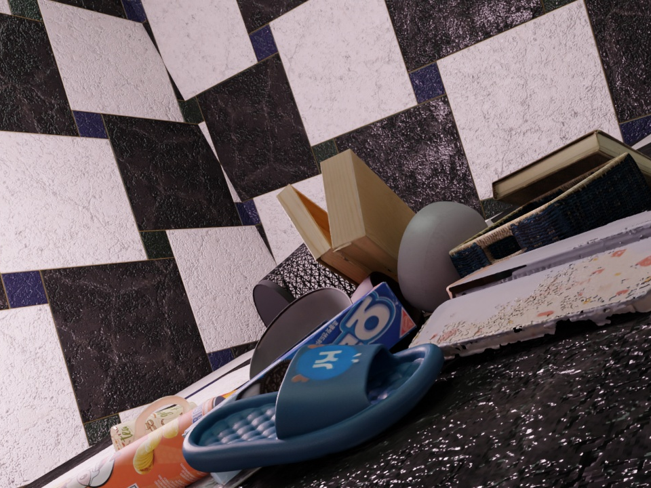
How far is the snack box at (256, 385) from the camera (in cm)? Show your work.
Opposite edges: (210, 478), (408, 313)
Actual size ≈ 23.8 cm
Size in the image = √((408 - 210)² + (478 - 313)²) = 258 px
Focal length ≈ 620 px
Depth = focal length × actual size / size in the image = 620 × 23.8 / 258 = 57.2 cm
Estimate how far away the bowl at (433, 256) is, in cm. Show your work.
Opposite edges: (463, 204), (410, 303)
Actual size ≈ 13.1 cm
Size in the image = √((463 - 410)² + (303 - 204)²) = 112 px
Depth = focal length × actual size / size in the image = 620 × 13.1 / 112 = 72.5 cm
